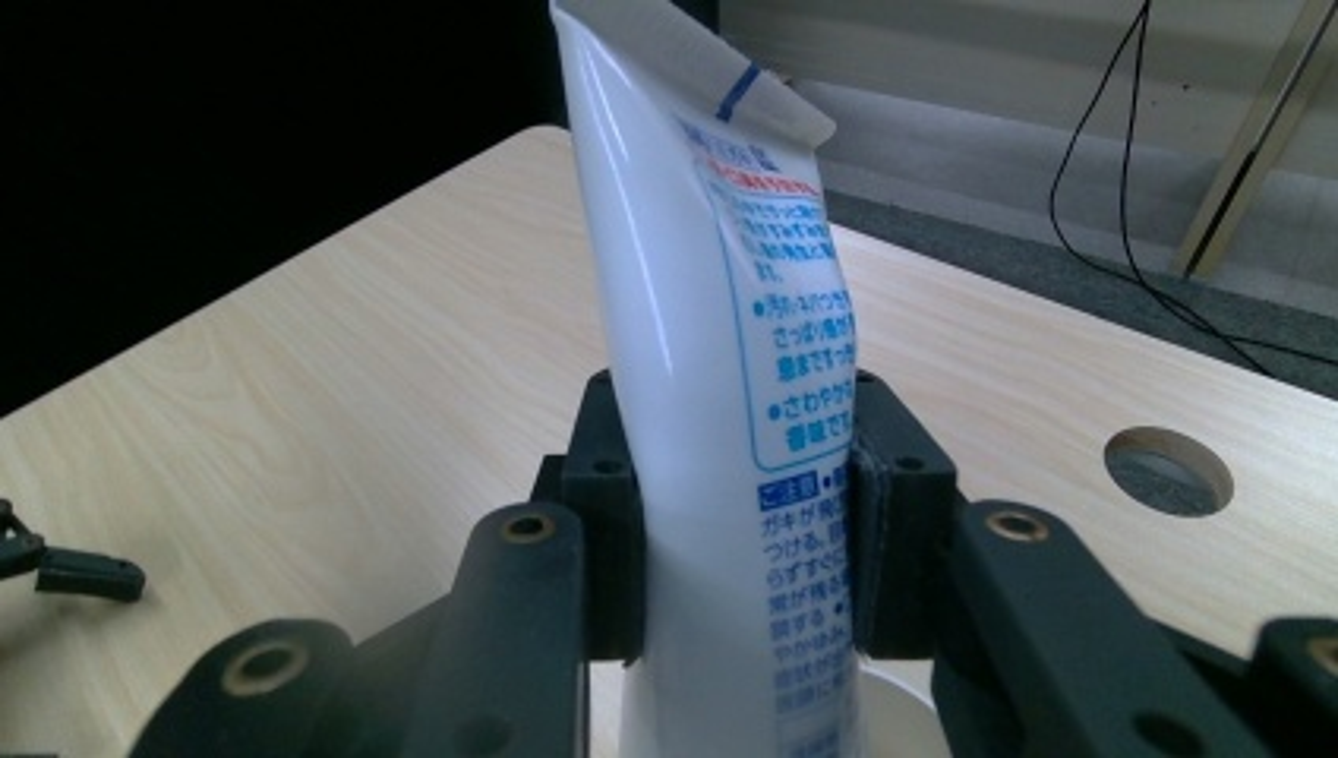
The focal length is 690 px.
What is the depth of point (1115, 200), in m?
1.296
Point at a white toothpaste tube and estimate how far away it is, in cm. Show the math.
Location: (698, 134)
Edges: (618, 386), (853, 364)
Apparent span = √((853 − 618)² + (386 − 364)²) = 236 px
True span ≈ 3.0 cm
Depth = focal length × true span ÷ apparent span = 690 × 3.0 ÷ 236 = 8.8 cm
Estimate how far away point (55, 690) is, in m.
0.307
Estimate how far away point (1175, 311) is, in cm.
125.6
